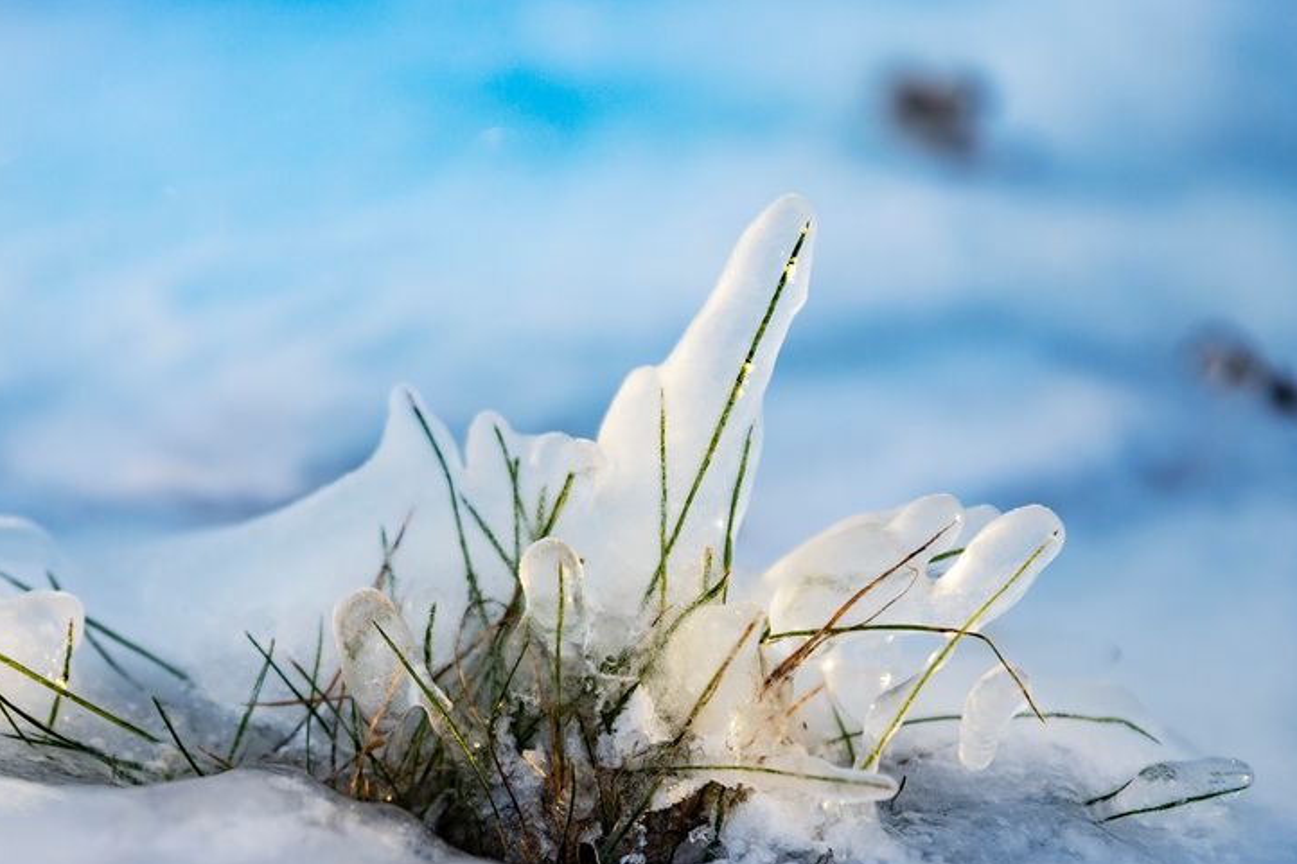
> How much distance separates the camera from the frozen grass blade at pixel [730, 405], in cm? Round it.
25cm from the camera.
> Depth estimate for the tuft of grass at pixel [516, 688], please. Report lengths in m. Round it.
Depth: 0.26m.
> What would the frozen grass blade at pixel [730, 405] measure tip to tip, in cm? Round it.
close to 5cm
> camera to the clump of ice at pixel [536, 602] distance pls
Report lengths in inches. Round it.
Estimated at 9in.
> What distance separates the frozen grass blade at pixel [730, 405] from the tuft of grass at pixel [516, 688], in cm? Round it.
~4cm
